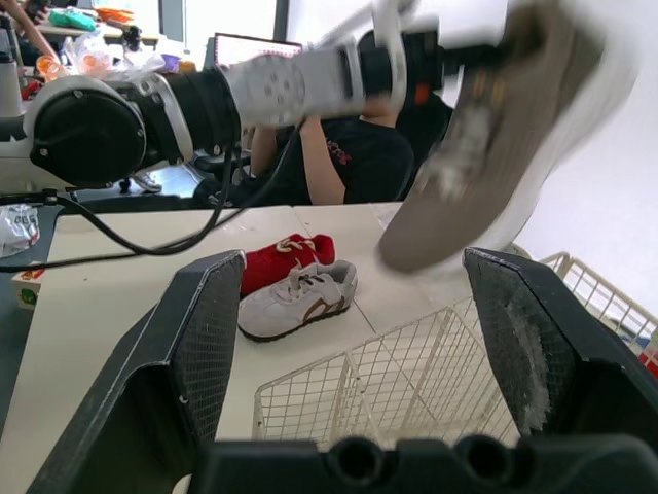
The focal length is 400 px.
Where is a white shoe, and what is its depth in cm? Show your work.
Position in the image: (316, 292)
Edge pixels: (288, 276), (307, 323)
Span in pixels = sqrt((307 - 288)^2 + (323 - 276)^2) = 51 px
Physical span: about 6.6 cm
Distance from the camera = focal length * physical span / span in pixels = 400 * 6.6 / 51 = 51.8 cm
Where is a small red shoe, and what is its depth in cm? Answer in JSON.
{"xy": [270, 262], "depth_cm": 54.8}
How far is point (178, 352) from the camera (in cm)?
6.2
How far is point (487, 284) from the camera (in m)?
0.09
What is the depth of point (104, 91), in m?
0.24
